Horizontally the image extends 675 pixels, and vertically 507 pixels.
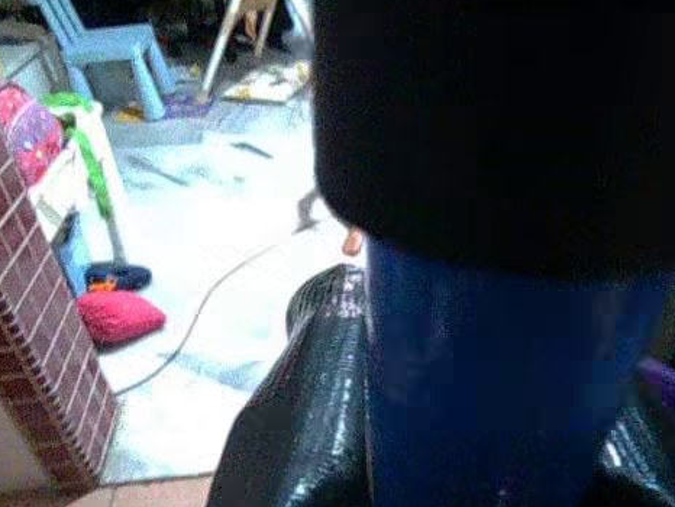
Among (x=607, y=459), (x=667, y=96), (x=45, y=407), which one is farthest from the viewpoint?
(x=45, y=407)

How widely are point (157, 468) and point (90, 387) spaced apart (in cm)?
17.6

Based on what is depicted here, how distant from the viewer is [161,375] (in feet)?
3.892

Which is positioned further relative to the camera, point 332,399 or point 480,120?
point 332,399

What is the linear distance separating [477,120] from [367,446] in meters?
0.035

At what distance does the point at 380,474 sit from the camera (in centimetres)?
5.6

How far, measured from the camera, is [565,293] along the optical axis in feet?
0.144

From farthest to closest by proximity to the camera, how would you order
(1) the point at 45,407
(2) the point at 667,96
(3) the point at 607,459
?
(1) the point at 45,407 → (3) the point at 607,459 → (2) the point at 667,96

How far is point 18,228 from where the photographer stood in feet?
2.768

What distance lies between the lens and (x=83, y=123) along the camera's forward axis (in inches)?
47.72

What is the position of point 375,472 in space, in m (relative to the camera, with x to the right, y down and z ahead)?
(0.004, 0.021, 0.057)

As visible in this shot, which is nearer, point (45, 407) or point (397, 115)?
point (397, 115)

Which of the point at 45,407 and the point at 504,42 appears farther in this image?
the point at 45,407

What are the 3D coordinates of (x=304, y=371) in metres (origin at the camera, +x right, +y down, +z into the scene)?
(-0.003, 0.013, 0.065)

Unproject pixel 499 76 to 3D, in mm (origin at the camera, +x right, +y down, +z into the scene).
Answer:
(10, -11, 37)

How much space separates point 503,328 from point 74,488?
1110 mm

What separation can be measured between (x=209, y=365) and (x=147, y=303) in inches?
8.37

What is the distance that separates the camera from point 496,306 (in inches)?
1.77

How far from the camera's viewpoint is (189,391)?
1.149 m

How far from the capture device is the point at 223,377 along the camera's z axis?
3.852 ft

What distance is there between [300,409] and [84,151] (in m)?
1.232

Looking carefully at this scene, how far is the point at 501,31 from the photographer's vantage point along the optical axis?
0.118ft

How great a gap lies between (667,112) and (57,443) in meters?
1.045
